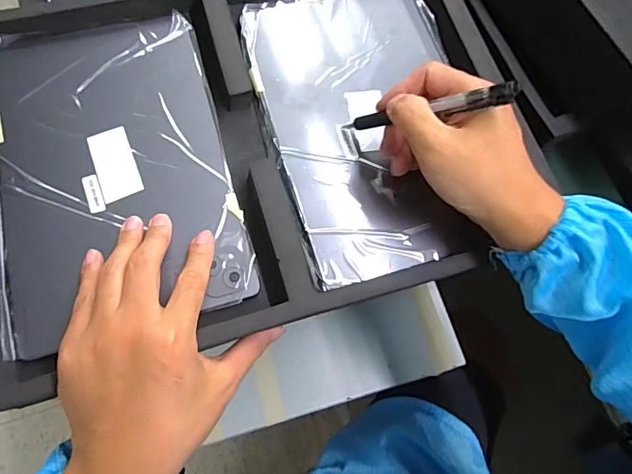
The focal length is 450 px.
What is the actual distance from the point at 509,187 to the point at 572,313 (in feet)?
0.278

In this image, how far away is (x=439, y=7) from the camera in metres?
0.412

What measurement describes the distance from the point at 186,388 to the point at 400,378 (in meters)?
0.334

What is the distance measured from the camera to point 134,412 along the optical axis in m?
0.255

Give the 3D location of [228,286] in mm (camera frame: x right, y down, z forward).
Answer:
(-63, 35, 321)

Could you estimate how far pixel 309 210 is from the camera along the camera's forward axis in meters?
0.351

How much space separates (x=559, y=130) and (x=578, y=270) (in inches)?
9.16

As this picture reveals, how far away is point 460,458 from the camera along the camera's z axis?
592mm

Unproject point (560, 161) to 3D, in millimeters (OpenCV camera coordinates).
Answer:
(249, -79, 487)

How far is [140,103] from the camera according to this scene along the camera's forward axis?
35.0 cm

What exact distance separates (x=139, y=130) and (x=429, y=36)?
27.0cm

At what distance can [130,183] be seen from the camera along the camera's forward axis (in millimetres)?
331

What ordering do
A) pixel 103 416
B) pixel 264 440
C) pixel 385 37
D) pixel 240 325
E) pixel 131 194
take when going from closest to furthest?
1. pixel 103 416
2. pixel 240 325
3. pixel 131 194
4. pixel 385 37
5. pixel 264 440

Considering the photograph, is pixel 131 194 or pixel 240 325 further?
pixel 131 194

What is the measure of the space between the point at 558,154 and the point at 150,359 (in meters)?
0.438

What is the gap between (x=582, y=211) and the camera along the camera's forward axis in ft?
0.969

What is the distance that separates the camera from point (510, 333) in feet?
2.276

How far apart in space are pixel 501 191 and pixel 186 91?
0.818 ft

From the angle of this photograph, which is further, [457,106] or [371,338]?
[371,338]

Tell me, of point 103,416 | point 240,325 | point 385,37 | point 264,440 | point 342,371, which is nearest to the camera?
point 103,416

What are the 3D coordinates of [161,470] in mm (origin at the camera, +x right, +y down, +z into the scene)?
(-89, 132, 261)

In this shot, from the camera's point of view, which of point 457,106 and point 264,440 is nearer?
point 457,106

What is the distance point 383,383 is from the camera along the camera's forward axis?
0.543 meters
